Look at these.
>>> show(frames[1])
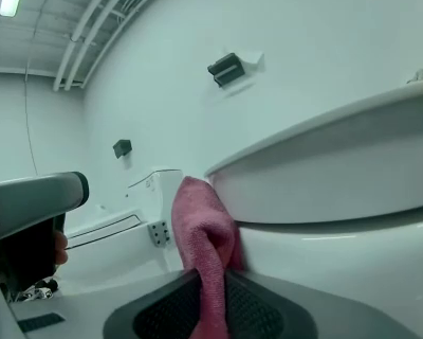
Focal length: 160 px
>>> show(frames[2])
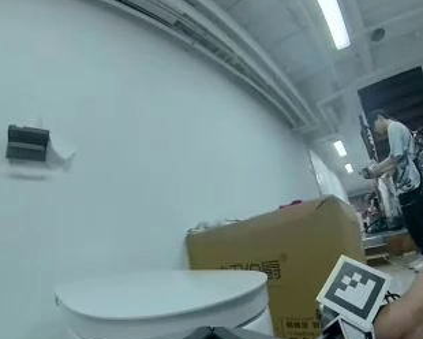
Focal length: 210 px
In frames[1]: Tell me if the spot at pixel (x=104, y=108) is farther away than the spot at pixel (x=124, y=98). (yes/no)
yes
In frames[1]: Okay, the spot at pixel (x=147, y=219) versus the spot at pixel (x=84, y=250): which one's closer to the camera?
the spot at pixel (x=84, y=250)
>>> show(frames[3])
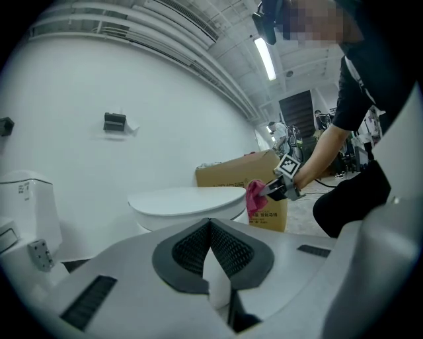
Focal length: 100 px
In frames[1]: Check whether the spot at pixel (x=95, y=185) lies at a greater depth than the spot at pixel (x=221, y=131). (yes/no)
yes
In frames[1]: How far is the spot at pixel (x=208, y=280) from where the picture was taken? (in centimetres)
8.9 cm
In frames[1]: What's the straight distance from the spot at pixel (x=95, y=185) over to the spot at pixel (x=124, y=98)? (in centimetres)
132.3 cm
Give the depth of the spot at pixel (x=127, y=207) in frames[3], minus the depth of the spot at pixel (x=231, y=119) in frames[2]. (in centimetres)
-151.1 cm
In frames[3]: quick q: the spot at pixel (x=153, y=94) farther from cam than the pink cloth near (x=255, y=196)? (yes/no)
yes
